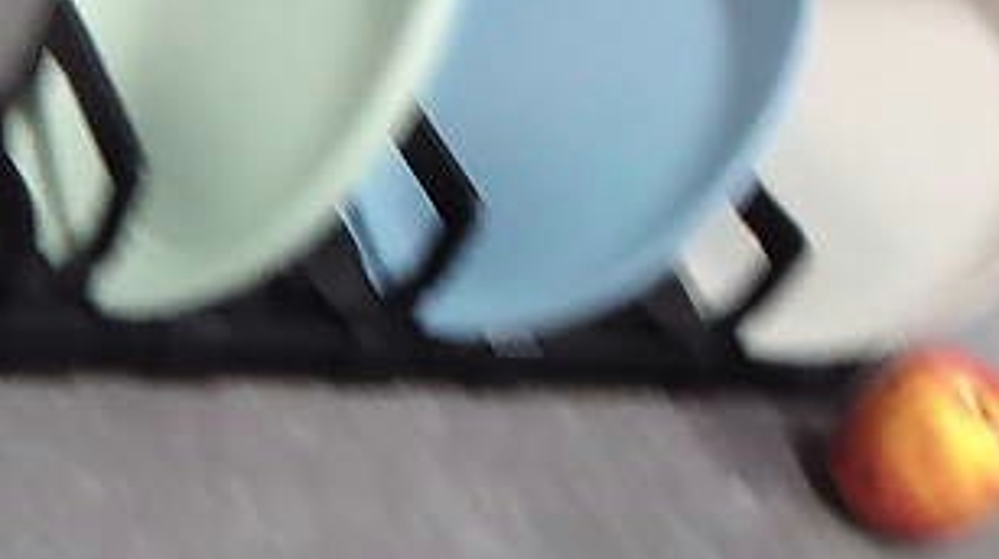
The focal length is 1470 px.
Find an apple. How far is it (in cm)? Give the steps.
Location: (938, 446)
Endpoints: (869, 387), (993, 511)
Size in pixels = √((993 − 869)² + (511 − 387)²) = 175 px
Real size ≈ 6.4 cm
Depth = focal length × real size ÷ size in pixels = 1470 × 6.4 ÷ 175 = 53.8 cm
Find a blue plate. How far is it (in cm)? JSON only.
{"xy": [626, 34], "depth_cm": 52.7}
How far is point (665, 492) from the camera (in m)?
0.541
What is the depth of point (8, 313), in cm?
43.3
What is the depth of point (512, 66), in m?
0.550
